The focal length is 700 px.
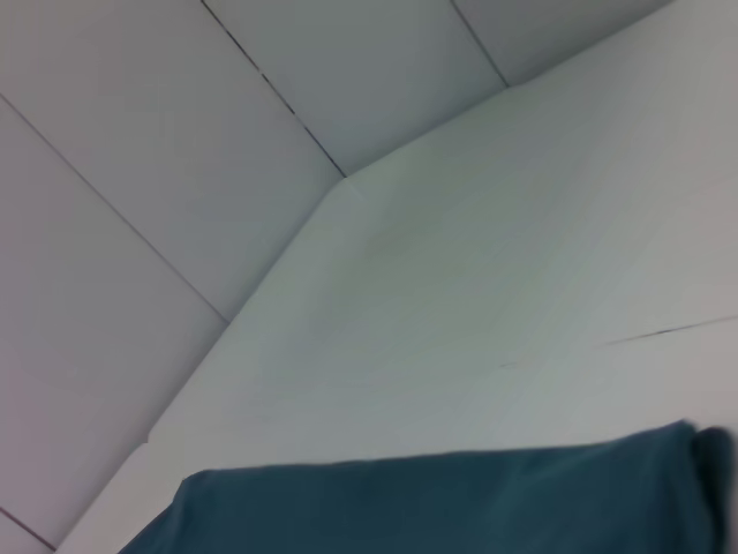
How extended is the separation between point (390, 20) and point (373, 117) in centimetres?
17.4

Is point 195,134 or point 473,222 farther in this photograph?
point 195,134

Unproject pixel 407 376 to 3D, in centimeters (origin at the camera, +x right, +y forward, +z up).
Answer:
(2.7, 58.7, -8.1)

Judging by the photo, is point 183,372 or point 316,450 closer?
point 316,450

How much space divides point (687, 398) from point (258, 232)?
85.2 centimetres

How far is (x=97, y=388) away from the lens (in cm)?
91.9

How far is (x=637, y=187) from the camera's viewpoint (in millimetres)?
574

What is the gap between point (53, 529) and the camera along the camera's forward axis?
85.5 cm

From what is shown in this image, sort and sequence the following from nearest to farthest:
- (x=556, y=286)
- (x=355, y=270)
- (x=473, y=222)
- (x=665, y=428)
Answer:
(x=665, y=428) → (x=556, y=286) → (x=473, y=222) → (x=355, y=270)

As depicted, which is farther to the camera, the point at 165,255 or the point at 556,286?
the point at 165,255

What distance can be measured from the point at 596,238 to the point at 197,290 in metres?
0.66

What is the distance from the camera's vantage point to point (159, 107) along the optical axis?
1043mm

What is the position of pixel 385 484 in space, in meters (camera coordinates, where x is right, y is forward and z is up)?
(0.007, 0.489, -0.142)

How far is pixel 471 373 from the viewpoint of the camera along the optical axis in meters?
0.53

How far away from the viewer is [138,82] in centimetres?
102.5

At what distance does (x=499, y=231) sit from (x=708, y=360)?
313mm

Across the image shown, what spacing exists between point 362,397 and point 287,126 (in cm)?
71.7

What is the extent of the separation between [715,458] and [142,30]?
3.202 feet

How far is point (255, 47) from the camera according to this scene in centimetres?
114.4

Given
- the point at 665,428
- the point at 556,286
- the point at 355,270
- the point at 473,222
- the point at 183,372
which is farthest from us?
the point at 183,372

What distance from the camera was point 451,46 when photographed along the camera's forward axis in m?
1.01

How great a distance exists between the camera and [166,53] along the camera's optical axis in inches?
41.79

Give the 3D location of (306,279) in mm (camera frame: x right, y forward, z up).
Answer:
(-96, 972, 0)
